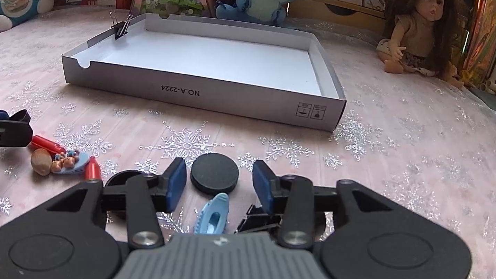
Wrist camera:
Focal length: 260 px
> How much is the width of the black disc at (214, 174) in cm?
3.0 cm
